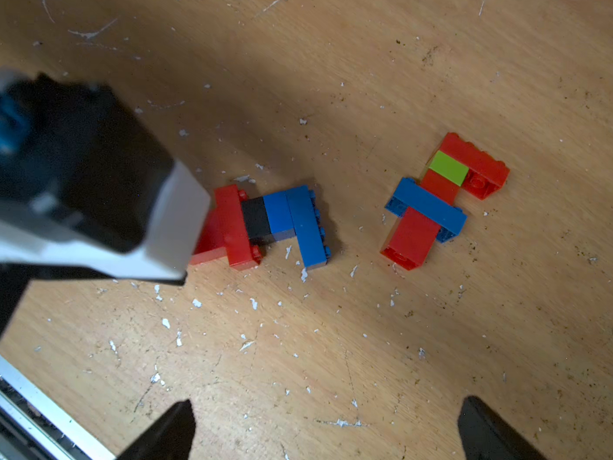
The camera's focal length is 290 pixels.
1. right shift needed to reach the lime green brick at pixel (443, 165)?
yep
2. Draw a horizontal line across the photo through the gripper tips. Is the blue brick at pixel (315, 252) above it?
yep
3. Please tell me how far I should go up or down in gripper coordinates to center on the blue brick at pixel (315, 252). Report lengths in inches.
down 0.9 inches
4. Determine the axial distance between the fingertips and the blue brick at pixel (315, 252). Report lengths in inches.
5.9 inches
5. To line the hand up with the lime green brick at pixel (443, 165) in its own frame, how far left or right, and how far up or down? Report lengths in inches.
right 4.2 inches, up 1.3 inches
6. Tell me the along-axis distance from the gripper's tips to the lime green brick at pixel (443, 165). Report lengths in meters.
0.199 meters
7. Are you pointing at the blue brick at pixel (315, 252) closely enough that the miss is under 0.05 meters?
yep
